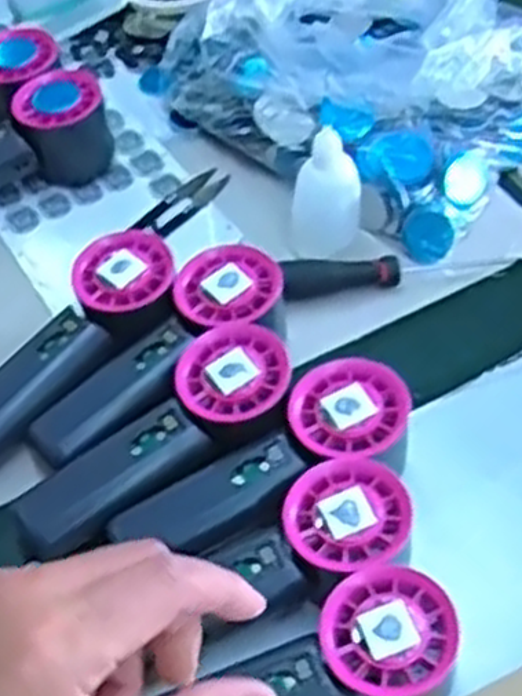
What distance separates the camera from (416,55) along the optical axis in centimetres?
60.9

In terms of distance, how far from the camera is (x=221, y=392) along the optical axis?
0.487 meters

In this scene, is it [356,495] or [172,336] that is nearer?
[356,495]

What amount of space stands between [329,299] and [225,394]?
0.122 meters

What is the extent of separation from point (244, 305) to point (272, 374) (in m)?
0.050

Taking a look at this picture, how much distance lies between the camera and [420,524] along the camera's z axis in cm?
48.7

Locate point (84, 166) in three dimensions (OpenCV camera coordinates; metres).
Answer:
(-0.120, -0.123, 0.678)

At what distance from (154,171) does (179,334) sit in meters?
0.184

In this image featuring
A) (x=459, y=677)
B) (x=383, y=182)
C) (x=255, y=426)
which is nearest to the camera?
(x=459, y=677)

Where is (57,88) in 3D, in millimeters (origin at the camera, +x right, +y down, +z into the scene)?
(-131, -165, 642)

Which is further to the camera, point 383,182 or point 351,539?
point 383,182

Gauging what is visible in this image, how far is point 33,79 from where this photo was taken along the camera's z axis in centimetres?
65.8

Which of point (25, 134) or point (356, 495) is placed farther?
point (25, 134)

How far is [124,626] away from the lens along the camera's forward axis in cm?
28.8

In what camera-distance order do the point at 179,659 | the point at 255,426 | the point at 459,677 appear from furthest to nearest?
the point at 255,426 > the point at 459,677 > the point at 179,659

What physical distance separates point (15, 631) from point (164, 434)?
21.7 centimetres

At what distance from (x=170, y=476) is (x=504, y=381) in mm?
194

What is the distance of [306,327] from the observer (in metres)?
0.570

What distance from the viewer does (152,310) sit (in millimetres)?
531

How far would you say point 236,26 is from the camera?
26.47 inches

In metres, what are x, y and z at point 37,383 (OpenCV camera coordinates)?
(-0.119, 0.019, 0.521)

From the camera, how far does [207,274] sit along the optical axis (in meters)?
0.541

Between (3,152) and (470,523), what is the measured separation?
374 millimetres
